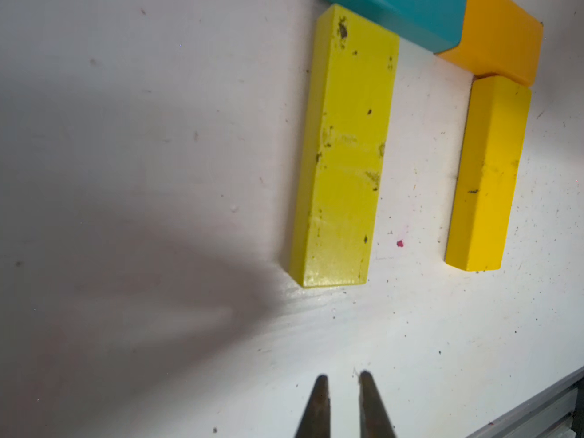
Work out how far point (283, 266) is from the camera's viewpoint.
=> 11.6 centimeters
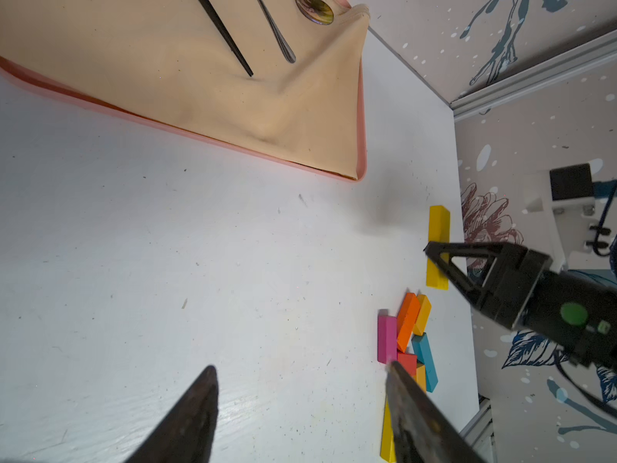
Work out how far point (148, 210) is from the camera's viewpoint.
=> 20.1 centimeters
